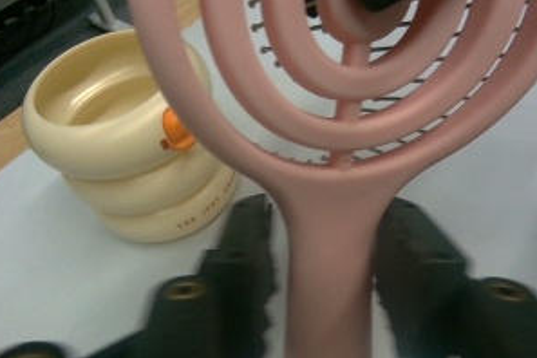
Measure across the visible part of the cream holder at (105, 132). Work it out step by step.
Physical size ≈ 12.4 cm
Opposite edges: (59, 58), (186, 234)
Size in pixels = sqrt((186 - 59)^2 + (234 - 58)^2) = 217 px
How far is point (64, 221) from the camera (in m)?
0.283
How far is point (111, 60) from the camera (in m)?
0.239
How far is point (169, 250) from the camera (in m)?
0.257
